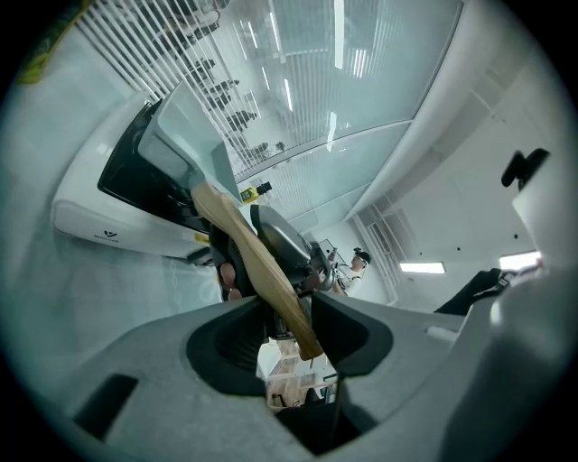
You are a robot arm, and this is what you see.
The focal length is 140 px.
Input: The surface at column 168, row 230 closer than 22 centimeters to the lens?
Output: Yes.
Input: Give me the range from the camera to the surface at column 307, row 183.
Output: 117.5 centimeters.
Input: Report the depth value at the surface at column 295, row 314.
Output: 9.4 centimeters.
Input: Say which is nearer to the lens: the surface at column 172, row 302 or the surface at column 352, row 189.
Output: The surface at column 172, row 302.
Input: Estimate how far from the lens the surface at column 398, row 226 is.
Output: 254.8 centimeters.
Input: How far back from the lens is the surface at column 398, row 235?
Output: 260.8 centimeters.
